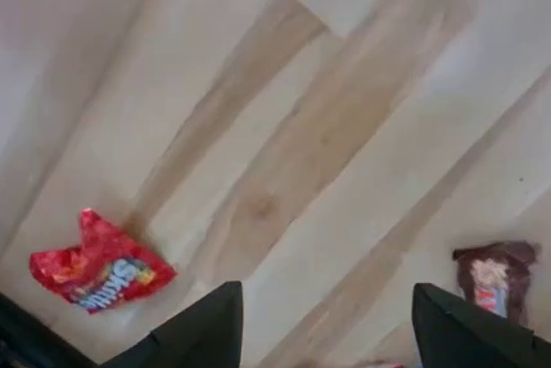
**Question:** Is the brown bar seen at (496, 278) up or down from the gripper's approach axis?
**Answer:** down

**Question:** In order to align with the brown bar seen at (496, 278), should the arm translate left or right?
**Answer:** right

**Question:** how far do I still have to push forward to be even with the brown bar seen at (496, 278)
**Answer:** approximately 101 mm

